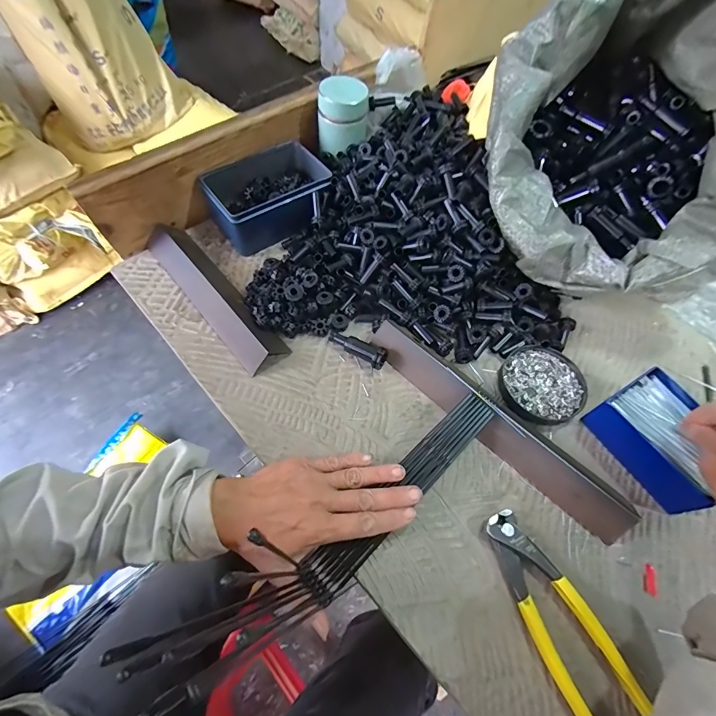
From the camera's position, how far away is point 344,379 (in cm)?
39.5

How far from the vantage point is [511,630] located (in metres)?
0.29

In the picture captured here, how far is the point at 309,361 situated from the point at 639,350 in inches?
14.95

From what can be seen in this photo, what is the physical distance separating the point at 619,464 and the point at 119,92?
1.86 metres

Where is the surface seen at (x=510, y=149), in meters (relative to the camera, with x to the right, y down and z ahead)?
(0.156, -0.213, 0.383)

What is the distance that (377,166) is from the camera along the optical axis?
1.578 feet

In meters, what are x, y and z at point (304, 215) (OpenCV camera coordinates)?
(-0.070, -0.187, 0.491)

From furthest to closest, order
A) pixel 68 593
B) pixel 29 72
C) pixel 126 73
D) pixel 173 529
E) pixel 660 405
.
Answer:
pixel 29 72, pixel 126 73, pixel 68 593, pixel 660 405, pixel 173 529

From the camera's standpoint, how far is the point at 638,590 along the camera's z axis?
307mm

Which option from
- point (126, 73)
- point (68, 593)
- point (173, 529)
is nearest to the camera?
point (173, 529)

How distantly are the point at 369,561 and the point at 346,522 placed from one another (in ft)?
0.14

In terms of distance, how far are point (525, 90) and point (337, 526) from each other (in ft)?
1.47

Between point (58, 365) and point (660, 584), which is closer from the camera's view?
point (660, 584)

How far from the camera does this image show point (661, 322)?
460 millimetres

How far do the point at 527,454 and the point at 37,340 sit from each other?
1.86 meters

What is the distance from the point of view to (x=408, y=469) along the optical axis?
333 mm

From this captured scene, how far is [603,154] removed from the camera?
44.7cm

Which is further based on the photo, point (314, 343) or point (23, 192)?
point (23, 192)

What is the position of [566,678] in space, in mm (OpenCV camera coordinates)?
(150, 230, 268)

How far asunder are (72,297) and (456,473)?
1796 mm

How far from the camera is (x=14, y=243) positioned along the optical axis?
1318mm

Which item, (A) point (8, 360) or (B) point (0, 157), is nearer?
(B) point (0, 157)

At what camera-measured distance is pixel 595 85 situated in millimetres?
453
